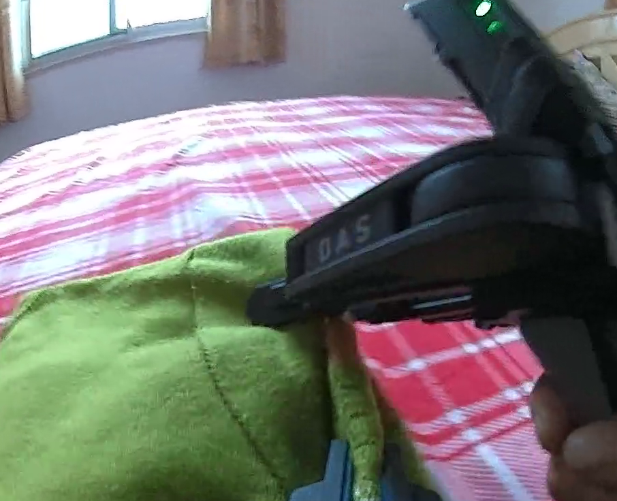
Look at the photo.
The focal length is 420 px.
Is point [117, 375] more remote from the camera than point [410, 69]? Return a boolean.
false
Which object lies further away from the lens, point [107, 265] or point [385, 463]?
point [107, 265]
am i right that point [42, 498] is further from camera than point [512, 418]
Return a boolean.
false
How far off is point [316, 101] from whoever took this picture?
125.2 centimeters
